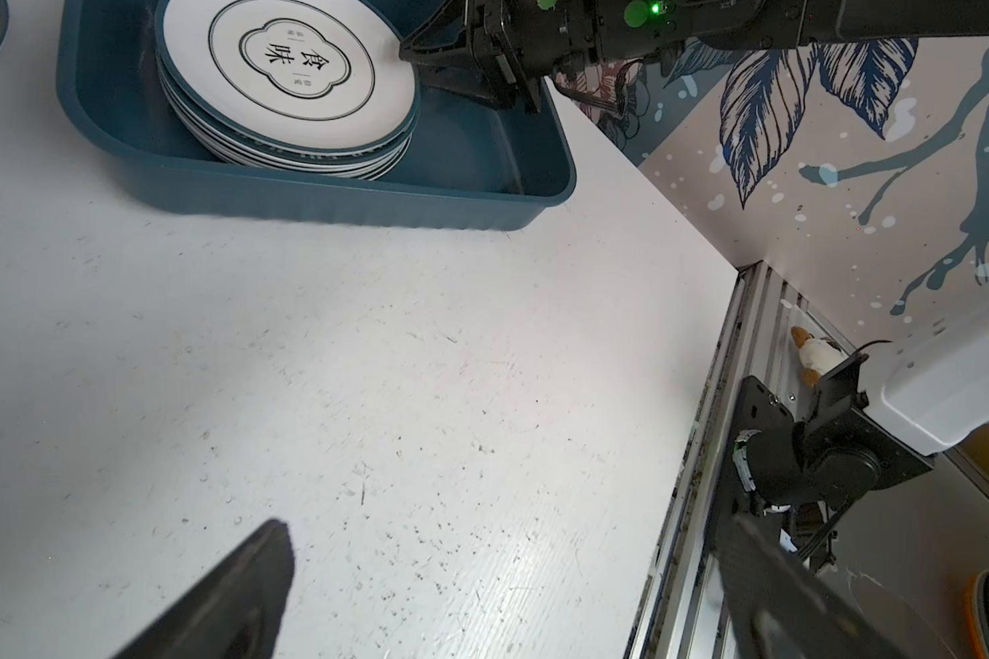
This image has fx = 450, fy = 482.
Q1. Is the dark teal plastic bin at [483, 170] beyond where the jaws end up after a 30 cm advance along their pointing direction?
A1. Yes.

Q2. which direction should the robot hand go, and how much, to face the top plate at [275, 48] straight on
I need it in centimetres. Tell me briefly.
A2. Go 17.4 cm to the left and 8.3 cm up.

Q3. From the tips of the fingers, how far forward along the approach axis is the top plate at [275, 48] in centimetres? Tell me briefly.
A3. 32.9 cm.

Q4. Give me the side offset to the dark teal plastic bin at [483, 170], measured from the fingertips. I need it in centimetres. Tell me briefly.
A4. About 1.6 cm to the left, I think.

